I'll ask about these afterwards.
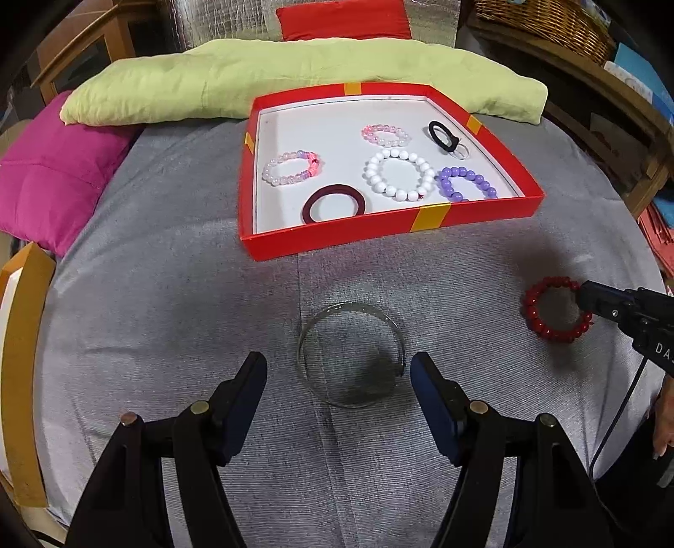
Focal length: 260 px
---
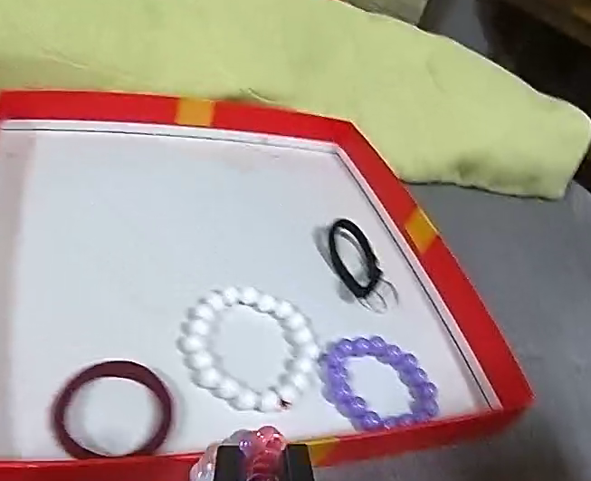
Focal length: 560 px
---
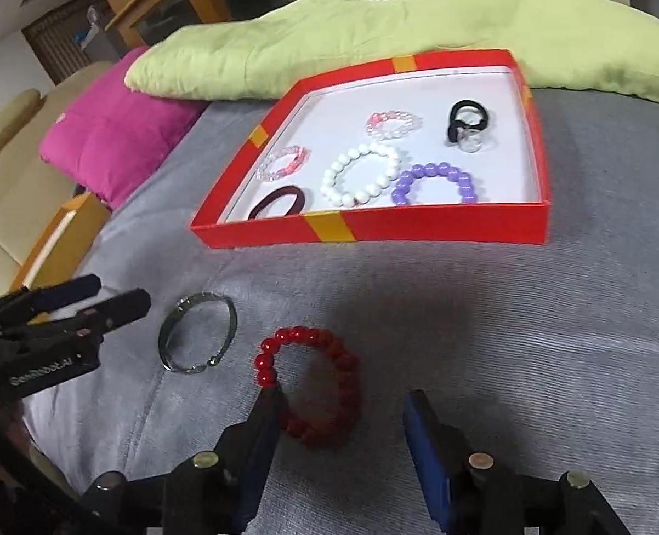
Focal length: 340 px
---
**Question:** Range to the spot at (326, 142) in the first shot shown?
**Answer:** 247mm

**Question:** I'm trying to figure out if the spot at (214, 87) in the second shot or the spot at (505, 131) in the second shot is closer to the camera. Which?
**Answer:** the spot at (214, 87) in the second shot

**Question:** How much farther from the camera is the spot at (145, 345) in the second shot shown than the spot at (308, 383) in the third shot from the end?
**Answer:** 101mm

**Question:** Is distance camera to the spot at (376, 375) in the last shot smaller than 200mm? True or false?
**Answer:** true

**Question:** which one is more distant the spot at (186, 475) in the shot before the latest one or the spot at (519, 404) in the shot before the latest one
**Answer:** the spot at (519, 404) in the shot before the latest one

